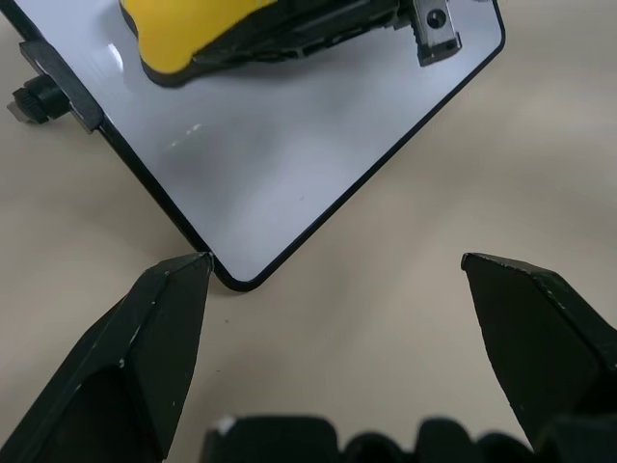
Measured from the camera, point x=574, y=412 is 6.4 centimeters away.
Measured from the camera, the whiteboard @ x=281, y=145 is 17.7 centimeters away.
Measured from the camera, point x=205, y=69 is 15.2 centimeters away.
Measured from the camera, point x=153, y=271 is 7.7 centimeters away.
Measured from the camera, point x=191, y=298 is 8.6 centimeters away.
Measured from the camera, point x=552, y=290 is 7.2 centimeters away.
